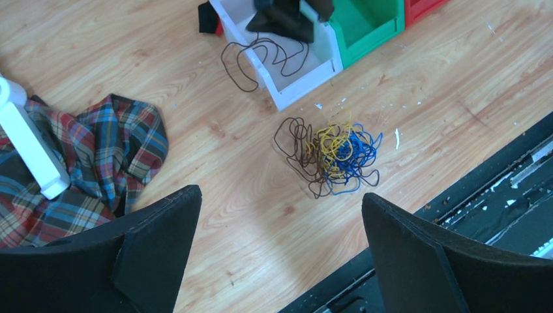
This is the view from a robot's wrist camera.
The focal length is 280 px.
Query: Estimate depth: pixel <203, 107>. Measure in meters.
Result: 0.453 meters
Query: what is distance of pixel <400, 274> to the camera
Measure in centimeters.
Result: 9.8 centimeters
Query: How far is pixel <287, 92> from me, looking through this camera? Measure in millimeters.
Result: 415 millimeters
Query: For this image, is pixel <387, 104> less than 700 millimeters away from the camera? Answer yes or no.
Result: Yes
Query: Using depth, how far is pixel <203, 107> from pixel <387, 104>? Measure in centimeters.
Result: 29.9 centimeters
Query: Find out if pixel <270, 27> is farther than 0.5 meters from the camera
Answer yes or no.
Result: No
